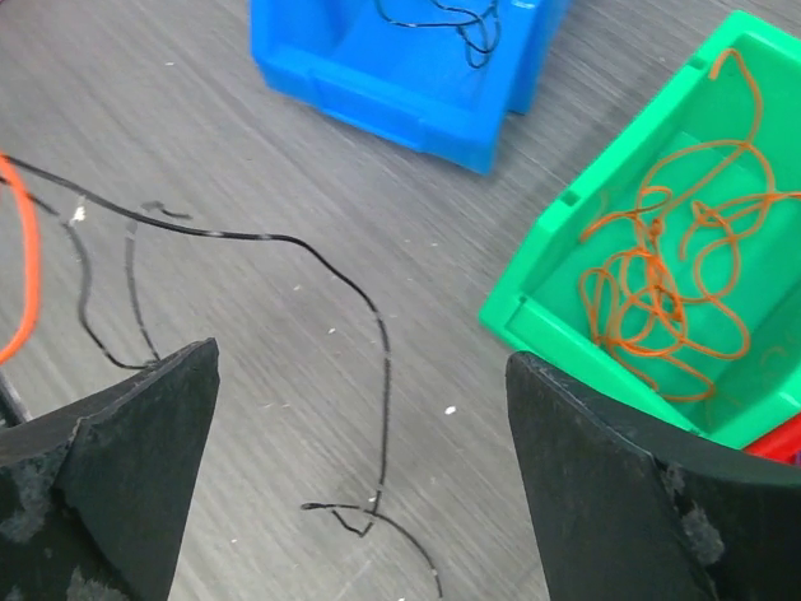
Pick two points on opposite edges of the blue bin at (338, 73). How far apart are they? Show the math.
Real span ~ 15.9 cm
Opposite edges: (266, 82), (535, 82)
Span in pixels = 535 - 266 = 269 px
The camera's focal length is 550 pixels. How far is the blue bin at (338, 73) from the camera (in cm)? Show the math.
Depth = focal length * real span / span in pixels = 550 * 15.9 / 269 = 32.5 cm
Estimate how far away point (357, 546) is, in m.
0.28
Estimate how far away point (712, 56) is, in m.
0.25
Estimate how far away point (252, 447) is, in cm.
30.7
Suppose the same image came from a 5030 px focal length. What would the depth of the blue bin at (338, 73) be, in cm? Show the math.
Depth = focal length * real span / span in pixels = 5030 * 15.9 / 269 = 297.3 cm
